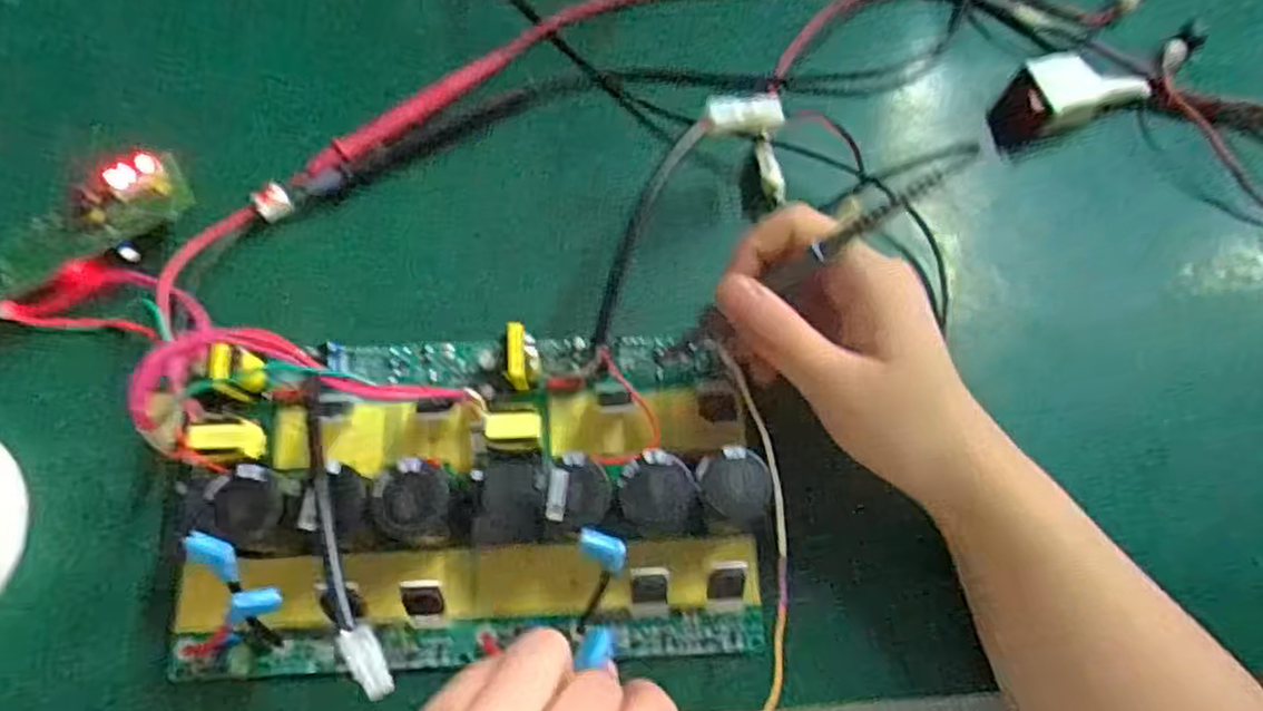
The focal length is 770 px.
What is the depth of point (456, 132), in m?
0.384
